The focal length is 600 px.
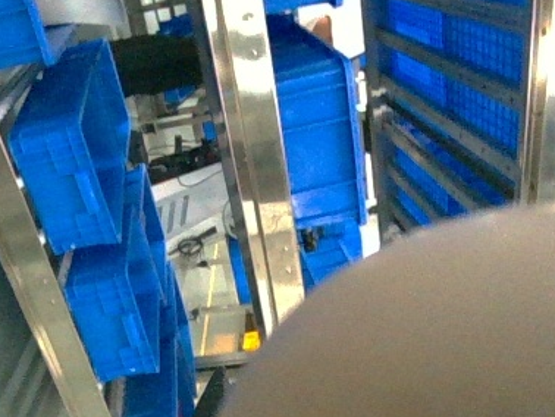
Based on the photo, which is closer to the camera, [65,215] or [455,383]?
[455,383]

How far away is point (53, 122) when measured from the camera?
49.00 inches

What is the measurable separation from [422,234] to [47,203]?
1.32 meters

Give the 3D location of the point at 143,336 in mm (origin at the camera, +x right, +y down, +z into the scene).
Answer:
(-338, 325, 1449)

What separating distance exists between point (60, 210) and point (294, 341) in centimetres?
132.4

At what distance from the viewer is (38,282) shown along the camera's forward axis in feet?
4.13

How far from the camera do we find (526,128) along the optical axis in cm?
117.1

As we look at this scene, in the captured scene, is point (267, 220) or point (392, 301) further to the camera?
point (267, 220)

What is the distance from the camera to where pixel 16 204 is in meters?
1.17

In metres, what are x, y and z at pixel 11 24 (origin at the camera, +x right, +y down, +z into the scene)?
(-0.480, -0.333, 1.045)

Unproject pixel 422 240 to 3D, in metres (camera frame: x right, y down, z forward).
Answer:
(0.019, 0.004, 0.082)

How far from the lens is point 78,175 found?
126.6cm

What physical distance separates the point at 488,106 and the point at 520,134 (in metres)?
0.21

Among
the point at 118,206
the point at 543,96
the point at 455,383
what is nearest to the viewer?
the point at 455,383

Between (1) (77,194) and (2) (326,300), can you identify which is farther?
(1) (77,194)

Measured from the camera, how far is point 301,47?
1259 millimetres

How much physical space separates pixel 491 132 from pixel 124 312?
959mm

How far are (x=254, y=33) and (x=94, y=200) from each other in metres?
0.52

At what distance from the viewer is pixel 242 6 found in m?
1.04

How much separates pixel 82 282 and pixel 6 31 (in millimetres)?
600

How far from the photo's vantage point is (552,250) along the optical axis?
0.07 metres

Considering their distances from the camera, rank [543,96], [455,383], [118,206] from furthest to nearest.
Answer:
[118,206] → [543,96] → [455,383]

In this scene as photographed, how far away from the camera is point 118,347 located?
1448 millimetres
